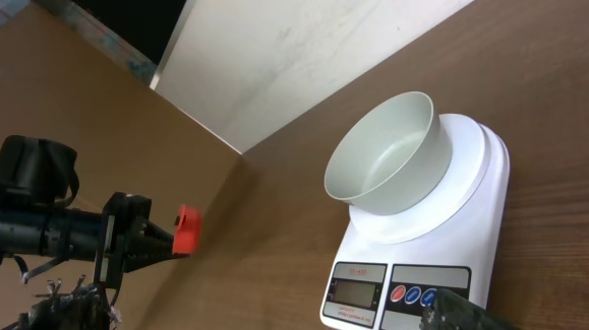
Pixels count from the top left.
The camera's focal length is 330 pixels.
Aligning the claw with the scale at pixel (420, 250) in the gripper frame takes 119 millimeters to the right and 89 millimeters down.
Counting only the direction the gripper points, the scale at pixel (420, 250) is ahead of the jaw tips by 148 millimeters.
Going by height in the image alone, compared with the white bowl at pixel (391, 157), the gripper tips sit lower.
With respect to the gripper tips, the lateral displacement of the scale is 119 millimeters to the right.
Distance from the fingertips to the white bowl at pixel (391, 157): 283 millimeters.
